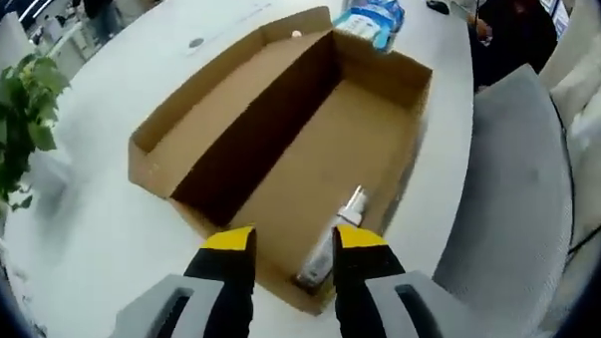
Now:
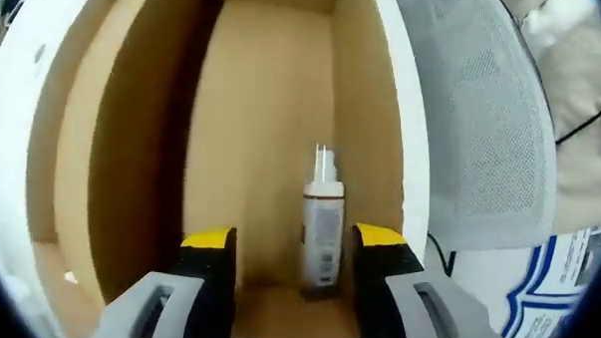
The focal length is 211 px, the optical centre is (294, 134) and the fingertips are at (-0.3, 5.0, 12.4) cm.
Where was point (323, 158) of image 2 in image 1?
[358, 196]
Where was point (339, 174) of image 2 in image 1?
[364, 211]
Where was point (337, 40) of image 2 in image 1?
[403, 128]
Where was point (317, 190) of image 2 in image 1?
[343, 212]
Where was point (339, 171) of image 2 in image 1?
[365, 210]
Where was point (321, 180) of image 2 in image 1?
[350, 209]
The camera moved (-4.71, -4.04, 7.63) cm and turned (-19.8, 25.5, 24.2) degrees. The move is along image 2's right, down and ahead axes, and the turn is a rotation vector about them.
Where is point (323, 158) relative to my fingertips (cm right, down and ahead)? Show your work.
In image 1: (358, 196)
Lens distortion: too large to triangulate
Depth ≈ 15.5 cm
Right of the camera = (x − centre x) × depth ÷ focal length = (323 − 294) × 15.5 ÷ 211 = 2.1 cm
Down from the camera = (y − centre y) × depth ÷ focal length = (158 − 134) × 15.5 ÷ 211 = 1.8 cm
From the fingertips = (right, down, depth) − fingertips = (2.1, 1.8, 15.5) − (-0.3, 5.0, 12.4) = (2.4, -3.2, 3.1) cm
Would the fingertips close on that exact spot? no
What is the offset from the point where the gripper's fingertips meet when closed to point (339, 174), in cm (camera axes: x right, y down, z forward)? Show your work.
In image 1: (364, 211)
Lens distortion: too large to triangulate
Depth ≈ 16.7 cm
Right of the camera = (x − centre x) × depth ÷ focal length = (339 − 294) × 16.7 ÷ 211 = 3.6 cm
Down from the camera = (y − centre y) × depth ÷ focal length = (174 − 134) × 16.7 ÷ 211 = 3.2 cm
From the fingertips = (right, down, depth) − fingertips = (3.6, 3.2, 16.7) − (-0.3, 5.0, 12.4) = (3.9, -1.8, 4.3) cm
Would the fingertips close on that exact spot? no
